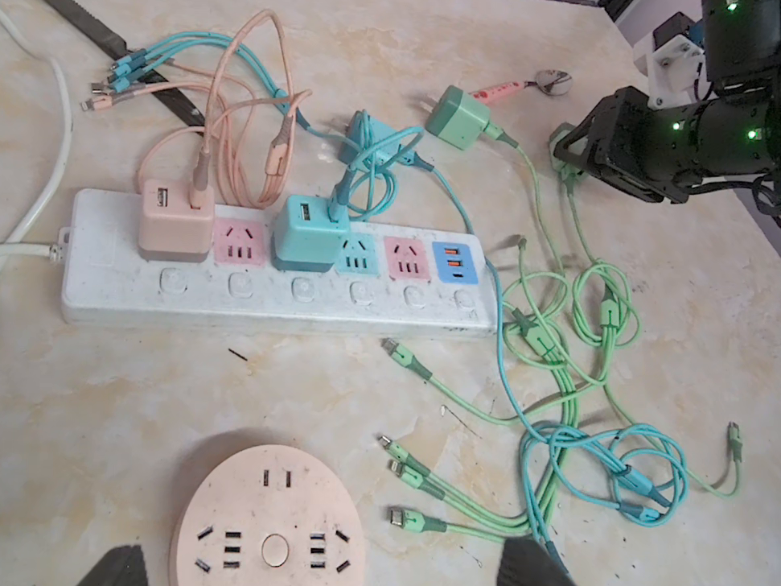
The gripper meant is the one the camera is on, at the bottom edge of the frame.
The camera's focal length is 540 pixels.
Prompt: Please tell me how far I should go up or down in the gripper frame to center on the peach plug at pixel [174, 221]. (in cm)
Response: down by 2.4 centimetres

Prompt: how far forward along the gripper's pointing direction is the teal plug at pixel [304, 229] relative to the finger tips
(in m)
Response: 0.239 metres

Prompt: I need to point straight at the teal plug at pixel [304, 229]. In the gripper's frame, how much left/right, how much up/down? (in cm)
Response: left by 0.7 centimetres, then down by 3.8 centimetres

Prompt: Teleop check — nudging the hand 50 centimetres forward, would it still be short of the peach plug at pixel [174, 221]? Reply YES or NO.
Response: NO

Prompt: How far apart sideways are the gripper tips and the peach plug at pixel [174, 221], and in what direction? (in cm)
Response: left by 7.9 centimetres

